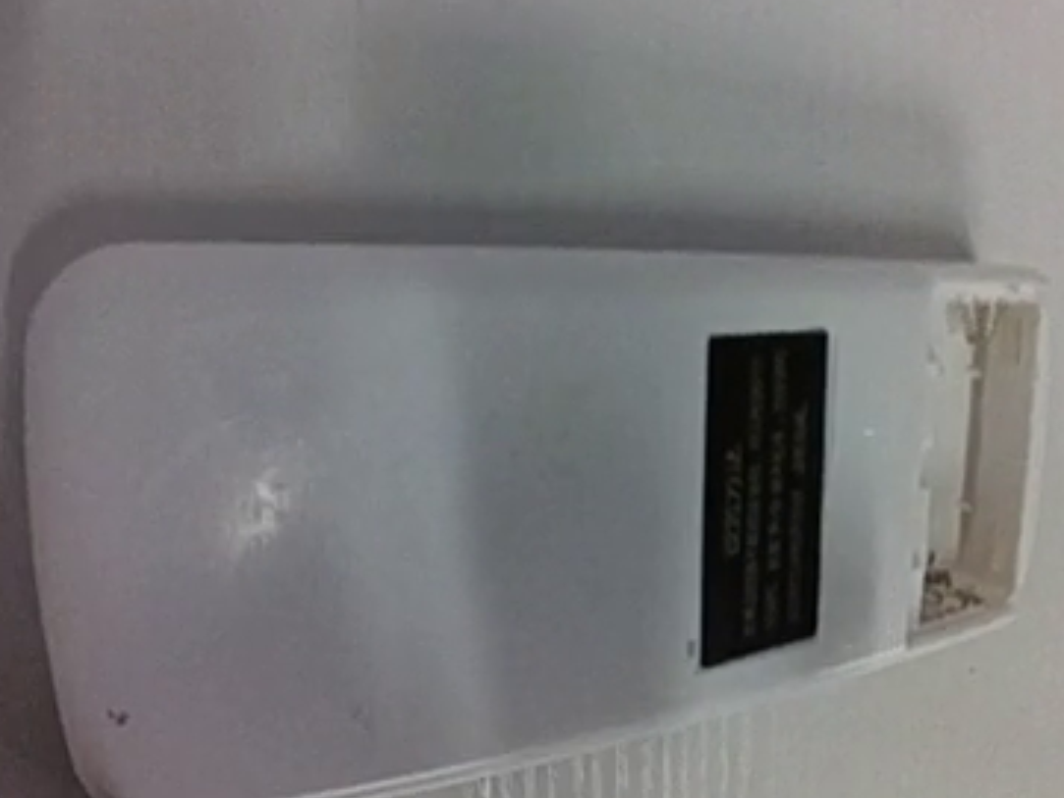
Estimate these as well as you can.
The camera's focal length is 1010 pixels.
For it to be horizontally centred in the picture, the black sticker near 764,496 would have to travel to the left.
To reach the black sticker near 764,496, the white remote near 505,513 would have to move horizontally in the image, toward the right.
